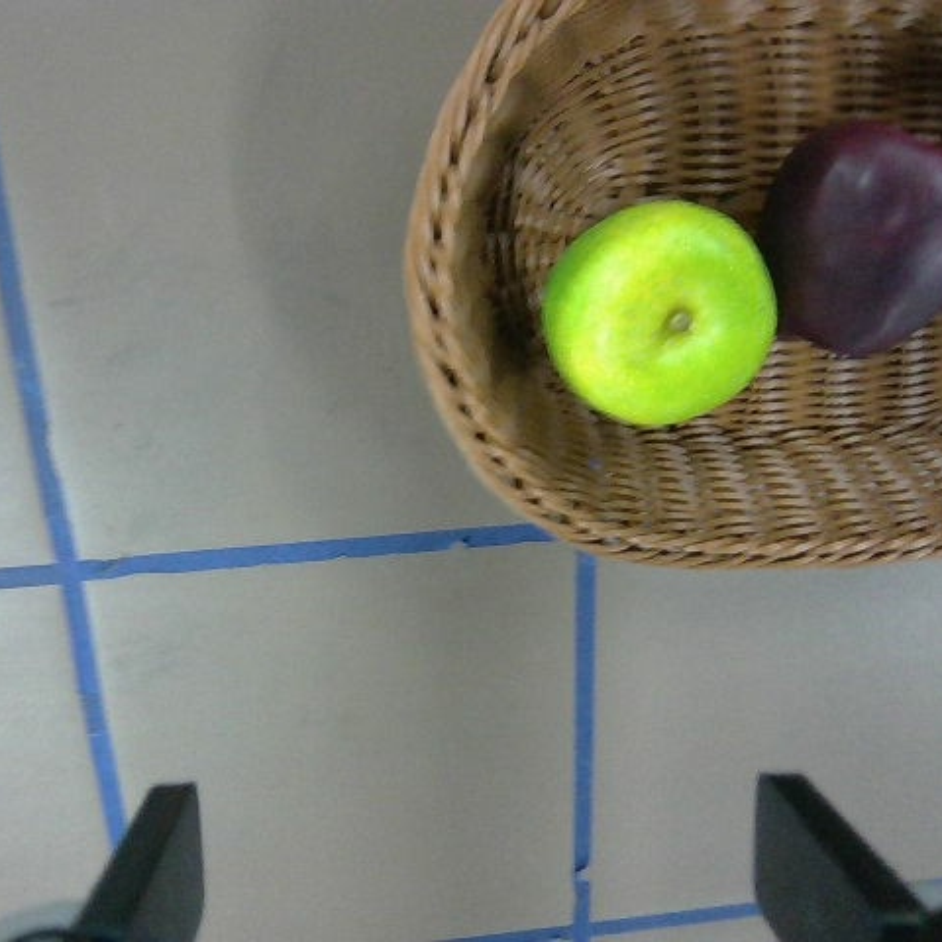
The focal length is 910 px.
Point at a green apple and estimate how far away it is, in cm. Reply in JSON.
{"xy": [662, 311], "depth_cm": 31.8}
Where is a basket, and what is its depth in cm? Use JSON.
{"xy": [460, 373], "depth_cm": 32.5}
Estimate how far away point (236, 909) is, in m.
0.474
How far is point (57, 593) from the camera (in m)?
0.409
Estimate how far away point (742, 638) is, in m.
0.454
